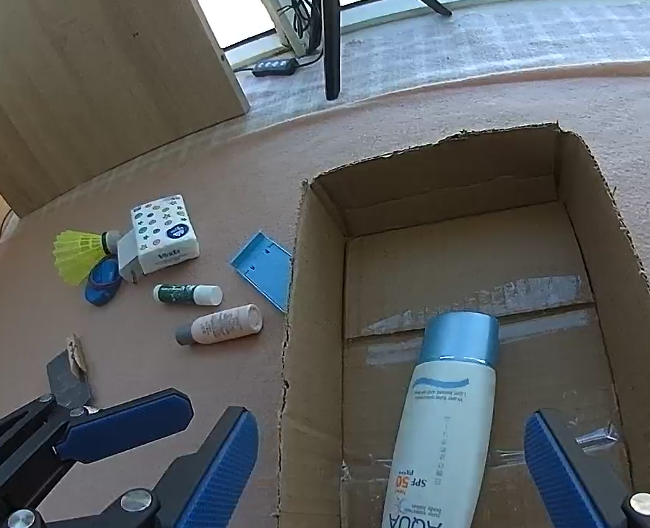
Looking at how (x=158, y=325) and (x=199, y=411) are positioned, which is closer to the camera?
(x=199, y=411)

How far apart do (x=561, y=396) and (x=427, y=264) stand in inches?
4.65

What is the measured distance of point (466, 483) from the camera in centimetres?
17.2

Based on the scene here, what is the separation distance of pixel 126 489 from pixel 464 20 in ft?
1.91

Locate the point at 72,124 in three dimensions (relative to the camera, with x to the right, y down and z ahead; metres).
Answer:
(-0.371, -0.205, 0.534)

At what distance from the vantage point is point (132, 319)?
0.38 m

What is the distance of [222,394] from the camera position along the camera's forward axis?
0.29 metres

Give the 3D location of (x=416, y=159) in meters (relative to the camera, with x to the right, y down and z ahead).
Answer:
(0.054, -0.064, 0.256)

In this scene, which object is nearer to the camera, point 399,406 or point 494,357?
point 494,357

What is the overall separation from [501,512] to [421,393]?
0.247 ft

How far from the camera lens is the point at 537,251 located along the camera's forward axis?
0.24 meters

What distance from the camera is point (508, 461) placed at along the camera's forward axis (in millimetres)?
191

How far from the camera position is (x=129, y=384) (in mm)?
339

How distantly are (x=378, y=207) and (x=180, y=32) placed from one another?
332 millimetres

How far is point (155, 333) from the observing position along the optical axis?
0.35 metres

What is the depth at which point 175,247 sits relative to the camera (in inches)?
14.30

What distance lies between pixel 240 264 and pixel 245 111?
234 millimetres

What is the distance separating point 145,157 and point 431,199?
0.43m

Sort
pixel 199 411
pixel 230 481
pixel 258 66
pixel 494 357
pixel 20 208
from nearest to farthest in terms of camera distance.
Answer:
pixel 230 481 < pixel 494 357 < pixel 199 411 < pixel 258 66 < pixel 20 208

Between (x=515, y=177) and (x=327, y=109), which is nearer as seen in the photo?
(x=515, y=177)

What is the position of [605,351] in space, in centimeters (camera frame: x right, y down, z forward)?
(15.2, 4.6, 19.9)

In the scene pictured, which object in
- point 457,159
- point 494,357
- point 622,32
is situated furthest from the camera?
point 622,32

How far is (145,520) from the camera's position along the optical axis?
6.8 centimetres
